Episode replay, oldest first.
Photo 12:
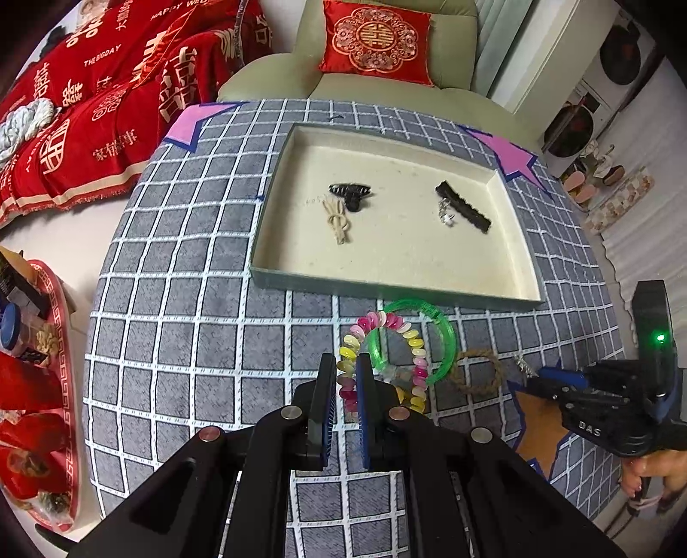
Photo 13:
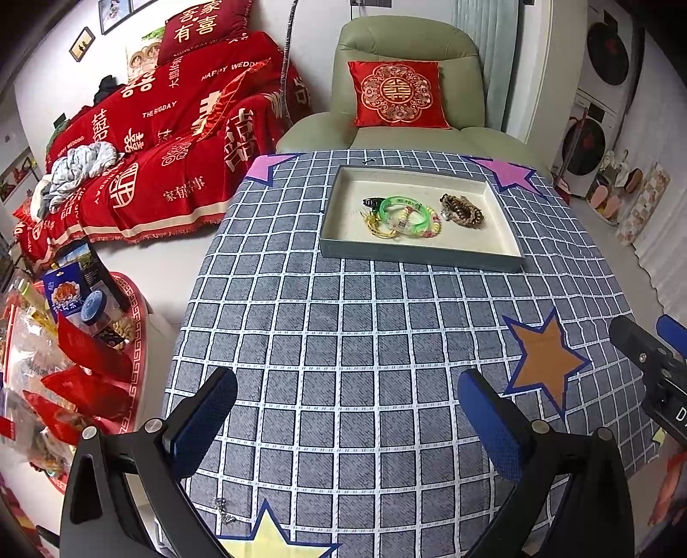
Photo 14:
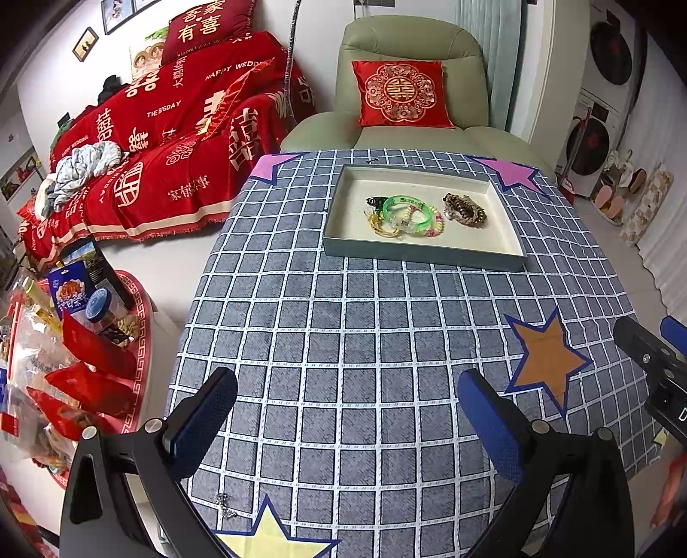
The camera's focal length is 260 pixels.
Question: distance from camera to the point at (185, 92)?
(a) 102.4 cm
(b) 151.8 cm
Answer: a

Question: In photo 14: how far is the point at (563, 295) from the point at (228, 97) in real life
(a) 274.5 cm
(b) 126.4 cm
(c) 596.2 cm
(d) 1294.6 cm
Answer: b

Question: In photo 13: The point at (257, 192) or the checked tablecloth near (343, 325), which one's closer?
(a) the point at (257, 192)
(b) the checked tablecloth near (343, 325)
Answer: b

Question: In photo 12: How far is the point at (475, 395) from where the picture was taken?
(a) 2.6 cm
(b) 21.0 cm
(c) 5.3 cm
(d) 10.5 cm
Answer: b

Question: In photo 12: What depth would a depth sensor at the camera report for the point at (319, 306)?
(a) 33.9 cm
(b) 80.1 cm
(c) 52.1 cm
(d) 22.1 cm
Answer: d

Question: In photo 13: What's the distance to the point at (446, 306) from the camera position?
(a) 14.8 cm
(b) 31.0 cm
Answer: b

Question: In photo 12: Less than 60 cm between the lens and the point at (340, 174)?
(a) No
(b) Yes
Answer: b

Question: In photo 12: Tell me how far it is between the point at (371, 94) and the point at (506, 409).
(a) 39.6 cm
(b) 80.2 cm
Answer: b

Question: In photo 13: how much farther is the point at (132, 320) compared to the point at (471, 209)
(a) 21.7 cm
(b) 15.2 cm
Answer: b

